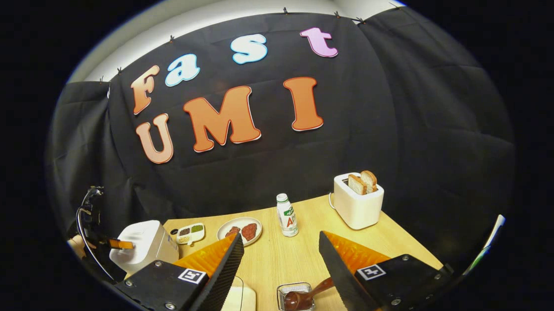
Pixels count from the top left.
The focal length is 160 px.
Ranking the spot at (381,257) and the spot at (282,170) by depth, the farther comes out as the spot at (282,170).
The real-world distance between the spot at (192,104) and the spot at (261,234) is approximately 79.1 cm.
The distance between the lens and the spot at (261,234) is 55.4 cm.
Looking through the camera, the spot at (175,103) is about 72.6 cm away.
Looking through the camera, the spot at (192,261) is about 7.7 cm away.
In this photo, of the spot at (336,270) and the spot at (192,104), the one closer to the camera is the spot at (336,270).
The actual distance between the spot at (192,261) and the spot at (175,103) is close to 93.1 cm.
